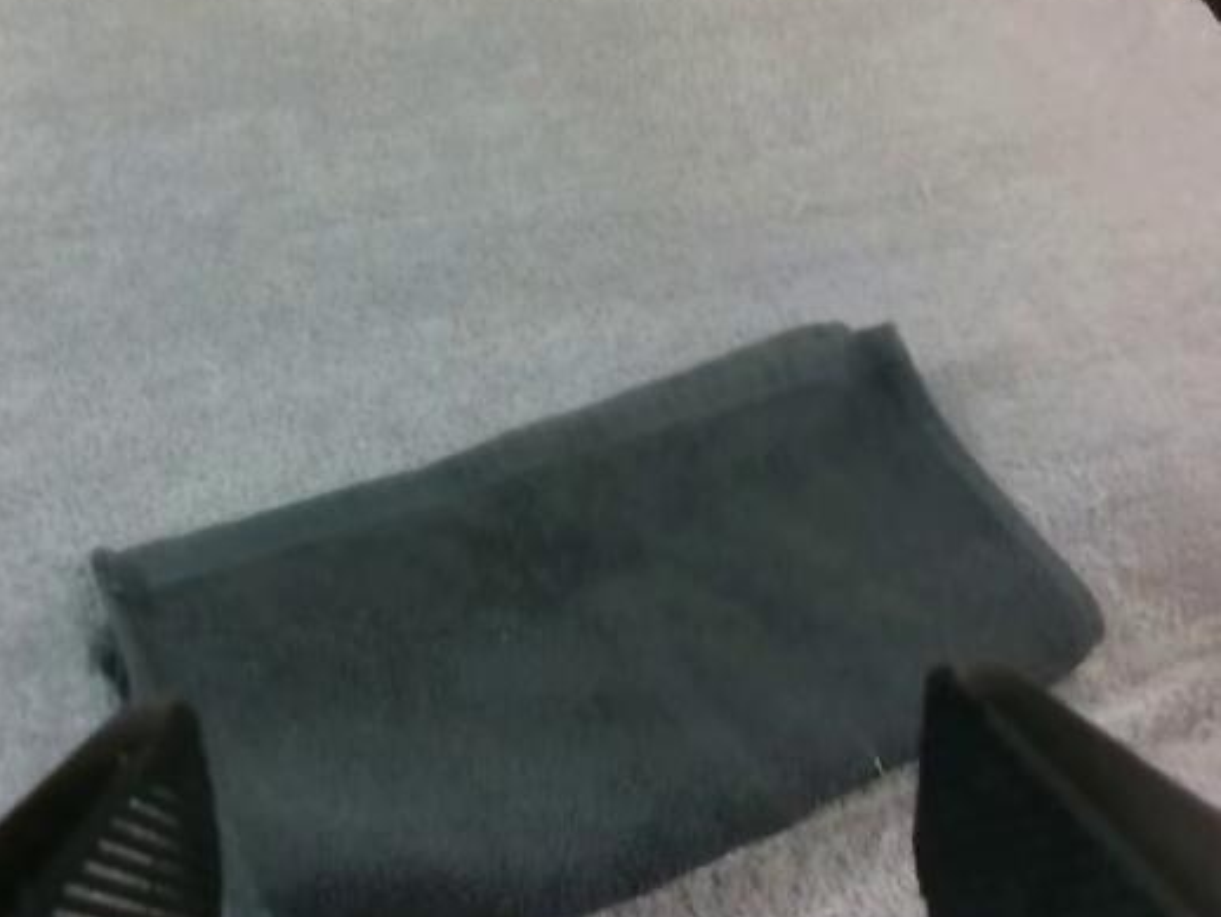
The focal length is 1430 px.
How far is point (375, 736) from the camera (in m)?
0.343
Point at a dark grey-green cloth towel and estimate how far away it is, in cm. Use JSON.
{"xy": [517, 677], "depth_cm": 36.5}
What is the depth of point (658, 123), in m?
0.503
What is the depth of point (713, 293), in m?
0.466
